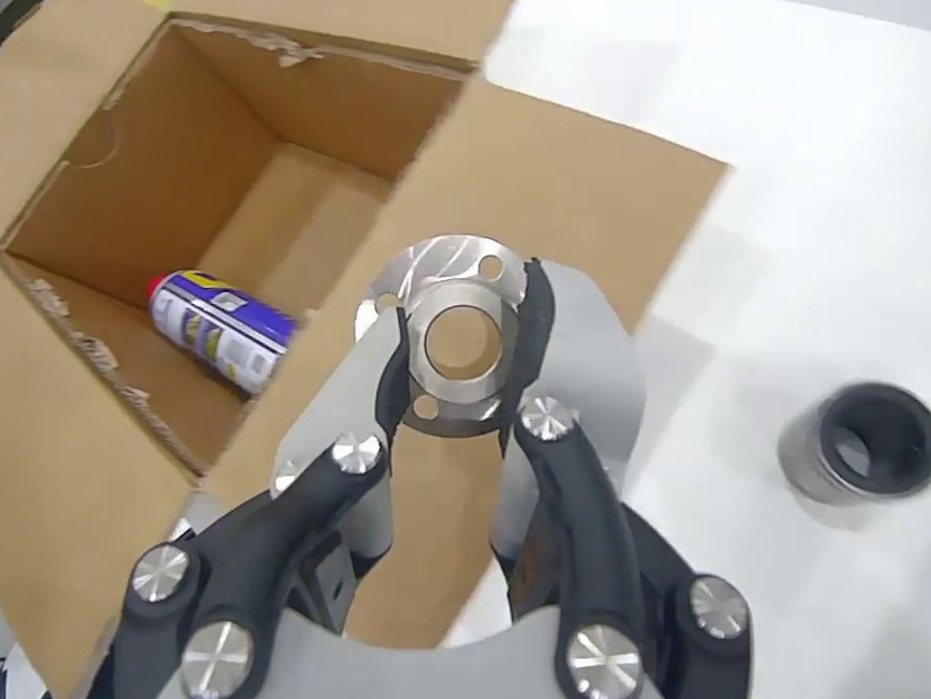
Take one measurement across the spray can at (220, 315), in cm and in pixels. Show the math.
Actual size ≈ 5.8 cm
Endpoints: (196, 356), (237, 289)
Apparent size = √((237 - 196)² + (356 - 289)²) = 79 px
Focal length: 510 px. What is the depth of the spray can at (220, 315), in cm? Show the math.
Distance = focal length × actual size / apparent size = 510 × 5.8 / 79 = 37.4 cm
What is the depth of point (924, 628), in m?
0.223
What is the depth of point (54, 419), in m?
0.268
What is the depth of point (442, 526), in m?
0.183
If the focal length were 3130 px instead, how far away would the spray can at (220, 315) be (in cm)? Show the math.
Distance = focal length × actual size / apparent size = 3130 × 5.8 / 79 = 229.8 cm
